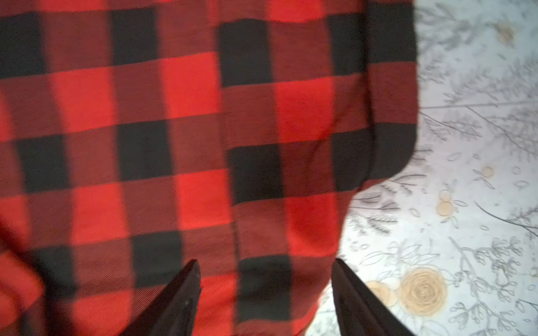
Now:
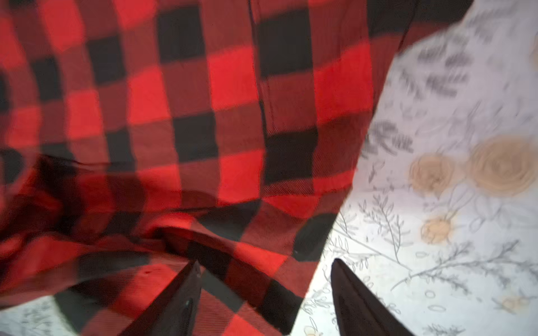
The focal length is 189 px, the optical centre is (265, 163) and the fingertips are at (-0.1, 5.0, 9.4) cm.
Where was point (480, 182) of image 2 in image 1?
[408, 305]
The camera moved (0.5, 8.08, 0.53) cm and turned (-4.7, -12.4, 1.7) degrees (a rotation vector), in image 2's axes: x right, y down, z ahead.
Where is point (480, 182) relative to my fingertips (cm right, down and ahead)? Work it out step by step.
In image 1: (408, 305)
Lens distortion: small
Without the rotation = (408, 305) rotated by (4.7, 12.4, -1.7) degrees = (478, 304)
Shift in y = 304 - 182 = 122 px
Pixels from centre = 304 - 163 = 141 px
Depth = (focal length × move down - pixels from centre × move ahead) / shift = (189 × 8.08 - 141 × 0.53) / 122 = (1527.12 - 74.73) / 122 = 1452.39 / 122 = 11.9 cm
Right of the camera = (x - centre x) × depth / focal length = (480 - 265) × 11.9 / 189 = 13.5 cm
Down from the camera = (y - centre y) × depth / focal length = (182 - 163) × 11.9 / 189 = 1.2 cm
Offset = (right, down, depth) - fingertips = (13.5, 1.2, 11.9) - (-0.1, 5.0, 9.4) = (13.6, -3.8, 2.5) cm
Between the fingers? no
